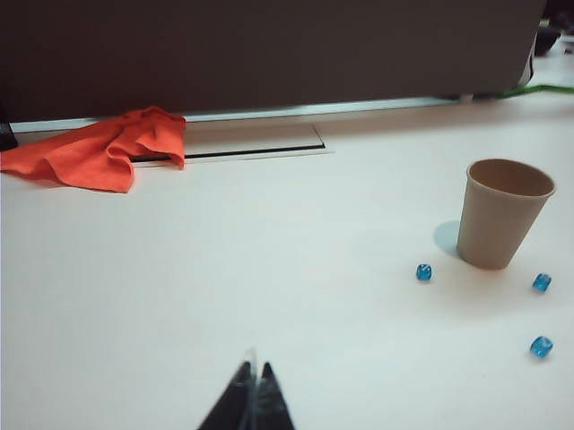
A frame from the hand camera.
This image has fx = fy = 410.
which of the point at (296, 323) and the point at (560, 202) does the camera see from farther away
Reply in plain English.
The point at (560, 202) is further.

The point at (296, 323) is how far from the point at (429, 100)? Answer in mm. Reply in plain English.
It's about 607 mm.

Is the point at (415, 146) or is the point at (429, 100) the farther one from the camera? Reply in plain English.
It's the point at (429, 100).

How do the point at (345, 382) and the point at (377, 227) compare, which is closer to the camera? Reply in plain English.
The point at (345, 382) is closest.

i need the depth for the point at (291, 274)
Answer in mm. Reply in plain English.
The point at (291, 274) sits about 403 mm away.

